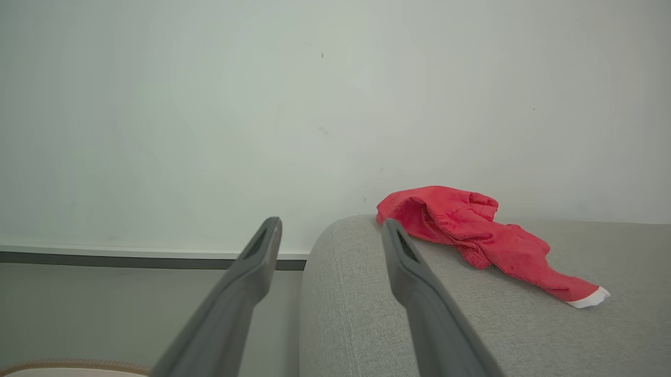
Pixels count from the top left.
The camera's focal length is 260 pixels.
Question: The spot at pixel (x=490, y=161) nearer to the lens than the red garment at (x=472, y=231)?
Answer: No

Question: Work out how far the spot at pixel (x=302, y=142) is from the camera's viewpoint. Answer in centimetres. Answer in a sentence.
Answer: The spot at pixel (x=302, y=142) has a depth from the camera of 62.4 cm.

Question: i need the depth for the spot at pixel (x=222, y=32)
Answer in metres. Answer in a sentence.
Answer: The spot at pixel (x=222, y=32) sits 0.504 m from the camera.

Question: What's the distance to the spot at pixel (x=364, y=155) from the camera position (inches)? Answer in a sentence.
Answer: From where the picture was taken, the spot at pixel (x=364, y=155) is about 25.8 in away.

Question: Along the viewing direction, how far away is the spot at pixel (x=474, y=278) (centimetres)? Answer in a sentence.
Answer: The z-distance from the camera to the spot at pixel (x=474, y=278) is 30.6 cm.

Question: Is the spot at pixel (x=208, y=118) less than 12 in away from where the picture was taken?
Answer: No

